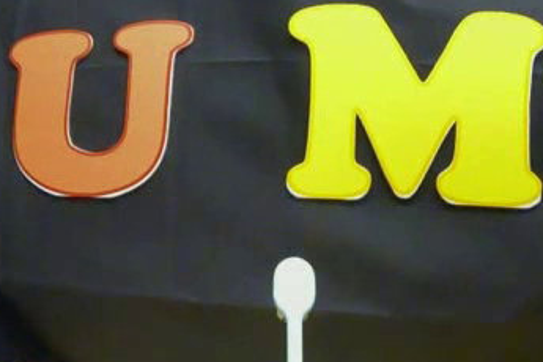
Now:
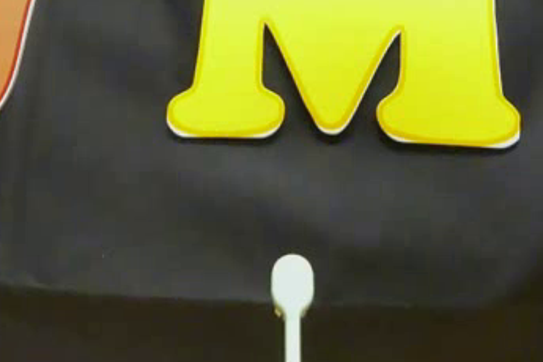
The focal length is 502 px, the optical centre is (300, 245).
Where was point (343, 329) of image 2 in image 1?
[407, 333]
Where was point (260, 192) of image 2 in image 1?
[353, 238]
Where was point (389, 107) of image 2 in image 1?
[445, 179]
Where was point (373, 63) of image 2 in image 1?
[435, 145]
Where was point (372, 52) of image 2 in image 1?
[434, 137]
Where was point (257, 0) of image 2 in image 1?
[350, 94]
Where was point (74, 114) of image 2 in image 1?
[217, 178]
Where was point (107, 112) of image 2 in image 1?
[238, 174]
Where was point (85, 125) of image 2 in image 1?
[226, 187]
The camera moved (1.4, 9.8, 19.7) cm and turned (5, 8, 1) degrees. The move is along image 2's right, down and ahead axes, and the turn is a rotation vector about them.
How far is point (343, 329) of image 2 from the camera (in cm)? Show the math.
Same point in image 1: (407, 333)
Lens distortion: too large to triangulate
Depth by eye ~ 44.6 cm
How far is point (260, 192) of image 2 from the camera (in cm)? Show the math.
Same point in image 1: (353, 238)
Lens distortion: too large to triangulate
Depth by eye ~ 42.9 cm
